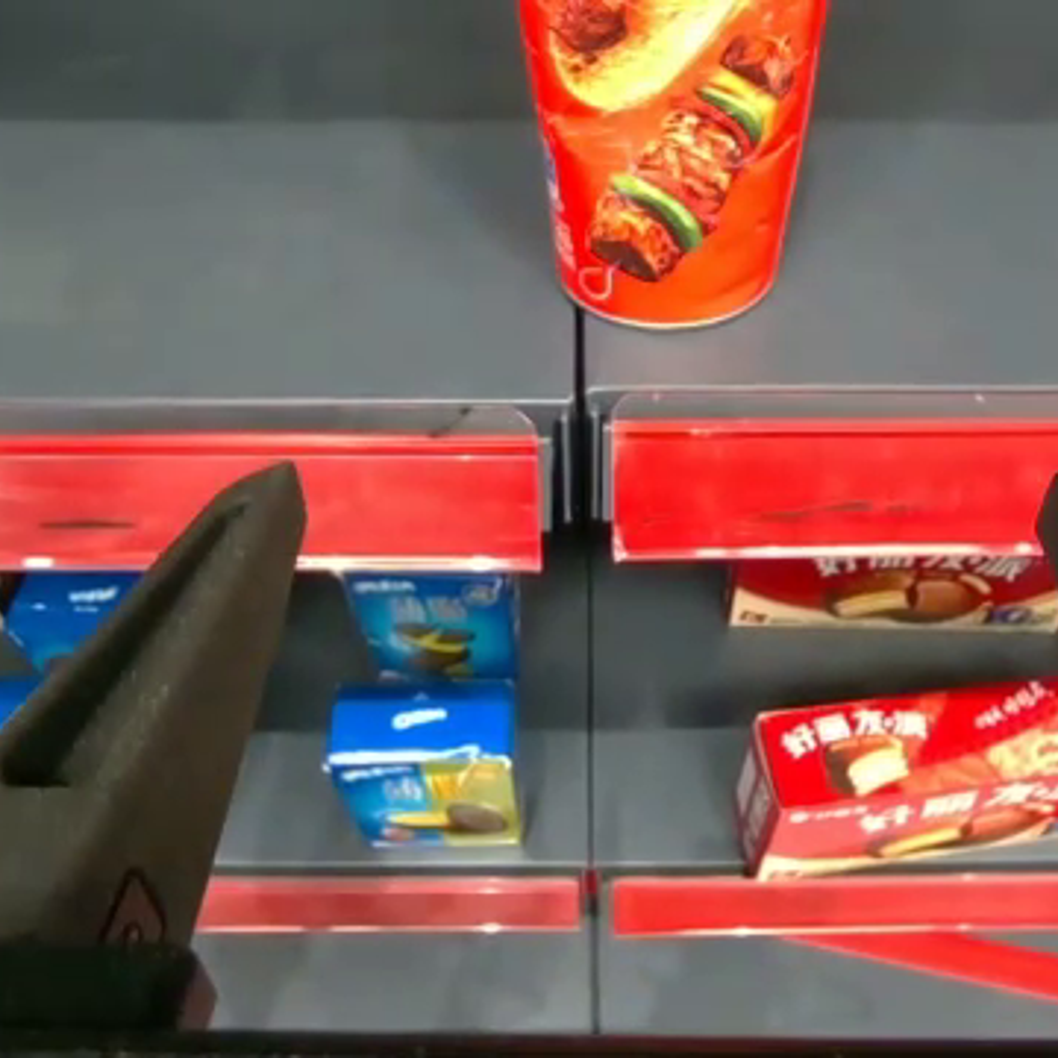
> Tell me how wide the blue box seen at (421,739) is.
8.8 centimetres
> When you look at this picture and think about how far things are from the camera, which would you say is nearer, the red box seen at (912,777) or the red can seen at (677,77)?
The red can
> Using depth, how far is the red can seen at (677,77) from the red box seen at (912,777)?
36.2 centimetres
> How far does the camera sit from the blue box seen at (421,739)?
45.7 centimetres
